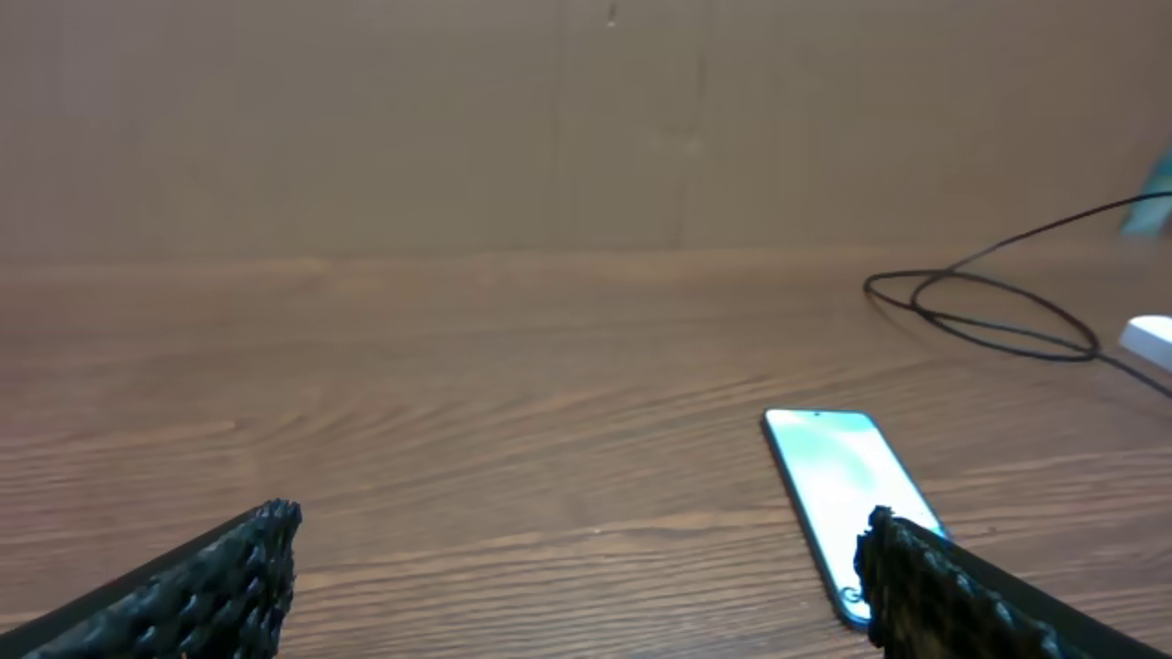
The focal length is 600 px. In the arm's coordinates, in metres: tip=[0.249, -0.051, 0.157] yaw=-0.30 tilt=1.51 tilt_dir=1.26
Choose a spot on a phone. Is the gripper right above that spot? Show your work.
Phone: pixel (845, 475)
Going straight down, the gripper lands: below the image
Gap right in the image ≈ 0.167 m
Gap up in the image ≈ 0.197 m
Image right, in the arm's axes = (cos(yaw), sin(yaw)) = (cos(-0.30), sin(-0.30)) = (0.955, -0.296)
Image up, in the arm's axes = (-sin(yaw), cos(yaw)) = (0.296, 0.955)
Move = gap right × image right + gap up × image up = 0.167 × (0.955, -0.296) + 0.197 × (0.296, 0.955) = (0.218, 0.139) m
New position = tip + move = (0.249, -0.051) + (0.218, 0.139) = (0.467, 0.088) m
Length of the move = √(0.218² + 0.139²) = 0.259 m
Lined up (within 0.02 m)? 0.259 ≥ 0.02, so no
